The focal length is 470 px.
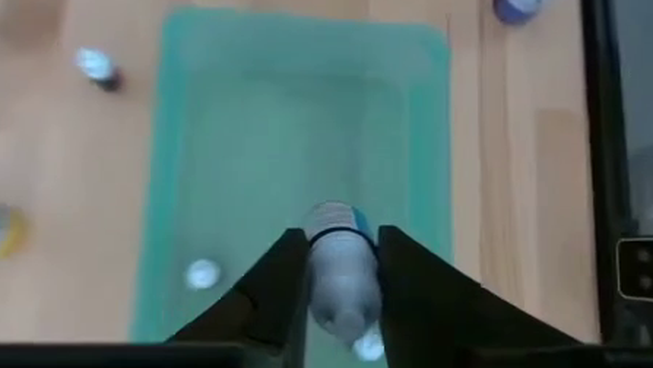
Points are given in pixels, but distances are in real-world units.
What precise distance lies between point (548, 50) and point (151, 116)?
322 mm

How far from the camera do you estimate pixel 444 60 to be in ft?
1.01

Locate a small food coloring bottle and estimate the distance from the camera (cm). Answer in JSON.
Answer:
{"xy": [333, 266], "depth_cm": 9.1}

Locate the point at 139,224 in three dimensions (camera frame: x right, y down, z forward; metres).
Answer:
(-0.128, 0.027, 0.317)

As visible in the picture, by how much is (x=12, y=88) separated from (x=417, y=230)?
0.31 m

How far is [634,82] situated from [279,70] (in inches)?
15.61

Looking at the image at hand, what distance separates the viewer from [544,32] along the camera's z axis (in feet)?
1.32

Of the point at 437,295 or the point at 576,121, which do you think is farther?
the point at 576,121

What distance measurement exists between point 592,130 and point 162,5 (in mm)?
353

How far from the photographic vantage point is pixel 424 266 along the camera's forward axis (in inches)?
3.32

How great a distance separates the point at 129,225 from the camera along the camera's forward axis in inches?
12.42

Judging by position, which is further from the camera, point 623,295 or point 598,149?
point 598,149

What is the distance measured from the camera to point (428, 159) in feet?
1.19

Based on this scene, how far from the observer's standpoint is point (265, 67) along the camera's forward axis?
0.35 metres

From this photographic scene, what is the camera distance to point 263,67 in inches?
13.88

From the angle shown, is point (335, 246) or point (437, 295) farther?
point (335, 246)

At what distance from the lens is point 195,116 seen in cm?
33.7

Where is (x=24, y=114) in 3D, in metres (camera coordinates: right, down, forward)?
(-0.213, -0.049, 0.317)
